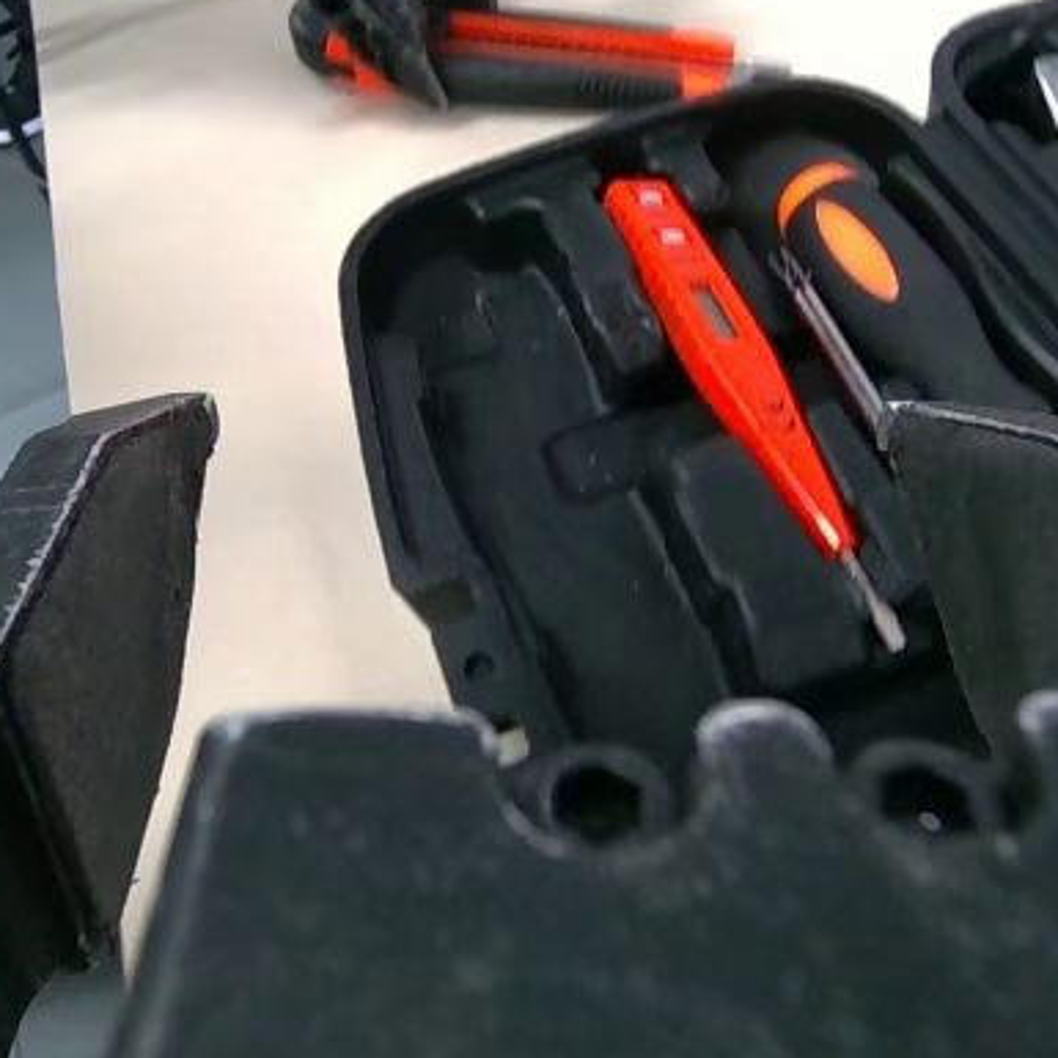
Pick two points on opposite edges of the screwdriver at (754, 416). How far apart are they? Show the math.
True size: about 1.5 cm
Edge pixels: (728, 431), (793, 395)
Size in pixels = sqrt((793 - 728)^2 + (431 - 395)^2) = 74 px
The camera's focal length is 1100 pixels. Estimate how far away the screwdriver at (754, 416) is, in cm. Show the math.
Depth = focal length * true size / size in pixels = 1100 * 1.5 / 74 = 22.3 cm
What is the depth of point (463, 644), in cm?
18.9
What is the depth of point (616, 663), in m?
0.20
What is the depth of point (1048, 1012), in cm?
3.9
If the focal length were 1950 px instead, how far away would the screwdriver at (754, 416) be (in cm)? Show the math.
Depth = focal length * true size / size in pixels = 1950 * 1.5 / 74 = 39.5 cm
